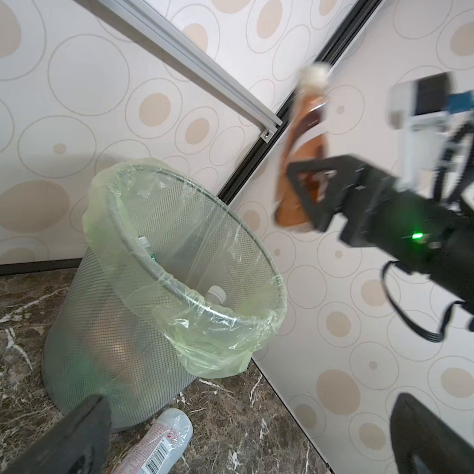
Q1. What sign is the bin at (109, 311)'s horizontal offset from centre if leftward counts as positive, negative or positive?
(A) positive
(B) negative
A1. (A)

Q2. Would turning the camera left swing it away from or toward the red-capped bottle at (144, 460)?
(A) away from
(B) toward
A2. (B)

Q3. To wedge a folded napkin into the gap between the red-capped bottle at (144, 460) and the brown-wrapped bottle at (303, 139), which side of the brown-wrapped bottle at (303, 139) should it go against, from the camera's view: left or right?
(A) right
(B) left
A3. (B)

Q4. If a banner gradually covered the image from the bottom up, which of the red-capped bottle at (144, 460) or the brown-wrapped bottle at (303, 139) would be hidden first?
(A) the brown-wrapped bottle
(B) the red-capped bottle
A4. (B)

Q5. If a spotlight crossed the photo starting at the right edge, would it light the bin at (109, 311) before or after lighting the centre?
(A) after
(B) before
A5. (A)

